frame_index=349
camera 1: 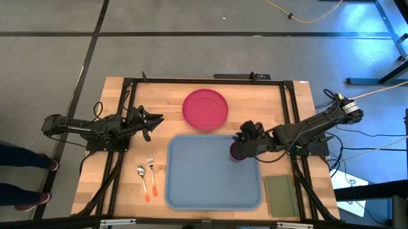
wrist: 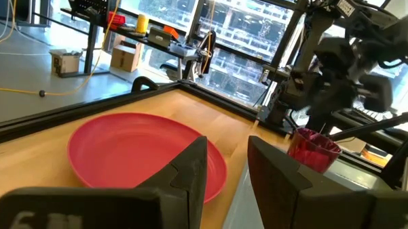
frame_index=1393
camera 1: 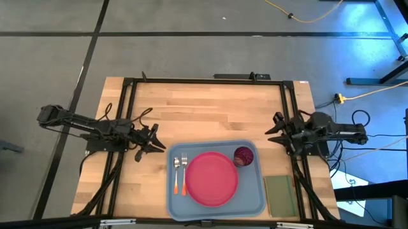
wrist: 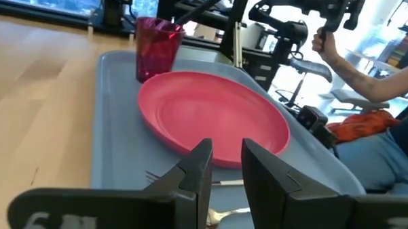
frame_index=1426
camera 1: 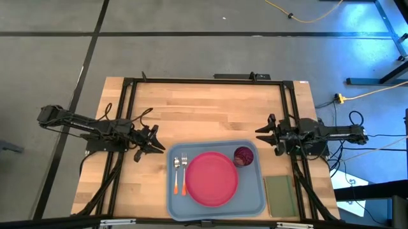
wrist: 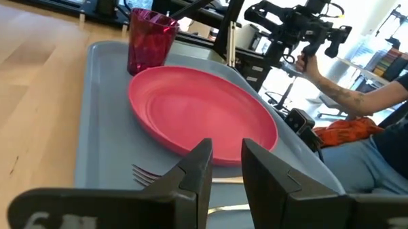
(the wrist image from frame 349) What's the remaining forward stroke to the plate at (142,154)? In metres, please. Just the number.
0.231

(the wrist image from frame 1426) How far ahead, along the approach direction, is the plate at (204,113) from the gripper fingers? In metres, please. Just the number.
0.261

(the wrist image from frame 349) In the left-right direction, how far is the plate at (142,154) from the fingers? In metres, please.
left by 0.119

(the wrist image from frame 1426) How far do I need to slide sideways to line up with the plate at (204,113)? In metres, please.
left by 0.014

